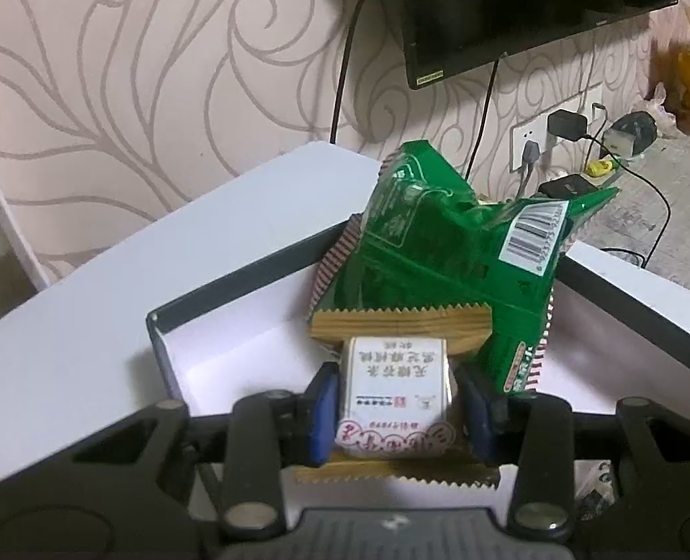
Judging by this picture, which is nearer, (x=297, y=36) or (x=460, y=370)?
(x=460, y=370)

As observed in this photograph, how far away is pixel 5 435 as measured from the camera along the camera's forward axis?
0.738ft

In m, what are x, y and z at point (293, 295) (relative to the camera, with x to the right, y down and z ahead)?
(-0.026, 0.008, 0.249)

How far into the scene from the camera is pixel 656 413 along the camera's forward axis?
0.081m

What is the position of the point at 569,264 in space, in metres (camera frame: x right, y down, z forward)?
(0.096, -0.006, 0.198)

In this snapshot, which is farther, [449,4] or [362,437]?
[449,4]

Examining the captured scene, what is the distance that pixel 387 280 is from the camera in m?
0.187

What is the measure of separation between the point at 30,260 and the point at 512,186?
2.540 ft

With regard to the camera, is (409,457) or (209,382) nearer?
(409,457)

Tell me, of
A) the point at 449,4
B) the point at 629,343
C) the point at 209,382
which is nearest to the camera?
the point at 629,343

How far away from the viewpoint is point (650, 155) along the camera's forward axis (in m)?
0.971

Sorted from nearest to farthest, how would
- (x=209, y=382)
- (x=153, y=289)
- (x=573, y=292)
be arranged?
(x=573, y=292)
(x=209, y=382)
(x=153, y=289)

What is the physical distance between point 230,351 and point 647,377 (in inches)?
7.67

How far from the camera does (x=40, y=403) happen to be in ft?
0.794

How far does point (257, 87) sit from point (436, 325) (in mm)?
433

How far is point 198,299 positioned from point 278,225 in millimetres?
122

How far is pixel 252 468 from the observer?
0.253ft

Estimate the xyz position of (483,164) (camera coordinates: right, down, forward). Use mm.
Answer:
(227, -191, 780)

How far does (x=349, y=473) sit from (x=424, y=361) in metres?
0.039

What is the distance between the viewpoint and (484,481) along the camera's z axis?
12.4cm

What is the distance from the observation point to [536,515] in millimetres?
60

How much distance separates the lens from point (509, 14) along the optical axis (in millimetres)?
548

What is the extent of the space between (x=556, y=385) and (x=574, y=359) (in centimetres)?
1.7
